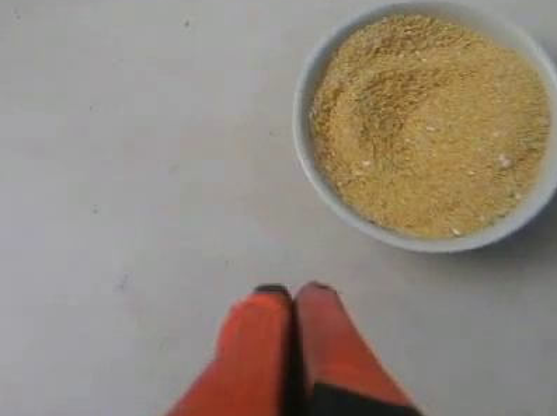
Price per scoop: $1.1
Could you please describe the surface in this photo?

A pale grey, lightly speckled surface

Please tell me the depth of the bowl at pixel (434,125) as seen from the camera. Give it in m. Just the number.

0.332

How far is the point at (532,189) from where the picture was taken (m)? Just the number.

0.312

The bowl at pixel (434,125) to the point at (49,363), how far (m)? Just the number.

0.221

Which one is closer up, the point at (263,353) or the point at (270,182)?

point at (263,353)

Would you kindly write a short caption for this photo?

Robot gripper near a filled bowl

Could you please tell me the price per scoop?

$1.1

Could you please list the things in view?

Gripper fingers, white bowl, yellowish grains

